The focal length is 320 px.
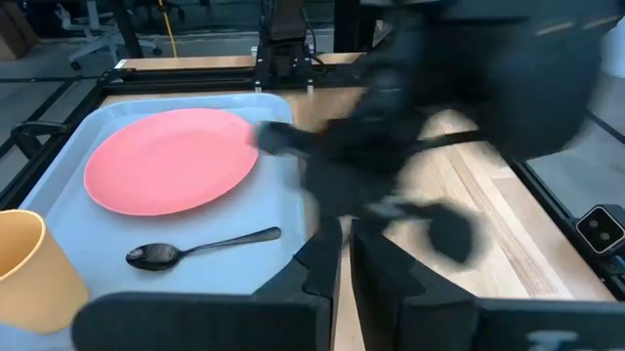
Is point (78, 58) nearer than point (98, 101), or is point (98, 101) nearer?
point (98, 101)

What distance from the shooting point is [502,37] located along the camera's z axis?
0.463ft

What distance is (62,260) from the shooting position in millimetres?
290

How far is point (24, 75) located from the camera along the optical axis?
2432mm

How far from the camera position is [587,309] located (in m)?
0.034

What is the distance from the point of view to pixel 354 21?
1.005m

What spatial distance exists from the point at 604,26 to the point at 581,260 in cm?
36.1

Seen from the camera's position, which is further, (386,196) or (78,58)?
(78,58)

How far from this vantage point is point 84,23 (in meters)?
2.404

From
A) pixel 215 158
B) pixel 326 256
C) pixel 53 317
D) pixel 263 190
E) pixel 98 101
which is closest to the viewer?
pixel 326 256

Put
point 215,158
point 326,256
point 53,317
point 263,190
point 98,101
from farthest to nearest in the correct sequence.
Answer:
point 98,101
point 215,158
point 263,190
point 53,317
point 326,256

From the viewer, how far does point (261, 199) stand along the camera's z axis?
441 millimetres

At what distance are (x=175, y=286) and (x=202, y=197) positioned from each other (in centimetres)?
12.7

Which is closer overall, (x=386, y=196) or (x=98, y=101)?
(x=386, y=196)

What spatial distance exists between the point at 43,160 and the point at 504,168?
27.84 inches

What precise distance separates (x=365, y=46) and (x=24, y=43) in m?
3.239

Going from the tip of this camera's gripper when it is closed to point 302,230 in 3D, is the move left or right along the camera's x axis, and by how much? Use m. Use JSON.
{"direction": "left", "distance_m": 0.026}

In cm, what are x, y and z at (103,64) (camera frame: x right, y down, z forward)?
(-175.5, -94.2, 258.6)

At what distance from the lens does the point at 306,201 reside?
1.404ft

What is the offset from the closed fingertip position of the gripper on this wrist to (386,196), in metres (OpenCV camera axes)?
(0.029, -0.009, 0.064)

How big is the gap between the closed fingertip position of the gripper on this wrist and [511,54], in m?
0.109

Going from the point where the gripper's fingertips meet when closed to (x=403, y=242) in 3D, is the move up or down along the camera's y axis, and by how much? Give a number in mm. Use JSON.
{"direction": "down", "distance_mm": 60}

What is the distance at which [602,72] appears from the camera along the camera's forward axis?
0.137 metres

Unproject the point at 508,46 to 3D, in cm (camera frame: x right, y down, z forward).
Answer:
(8.5, -5.9, 13.8)

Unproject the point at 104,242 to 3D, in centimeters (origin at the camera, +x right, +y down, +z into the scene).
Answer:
(-26.0, 7.8, 38.5)

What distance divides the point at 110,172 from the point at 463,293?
0.513 m

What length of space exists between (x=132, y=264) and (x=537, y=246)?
0.486m
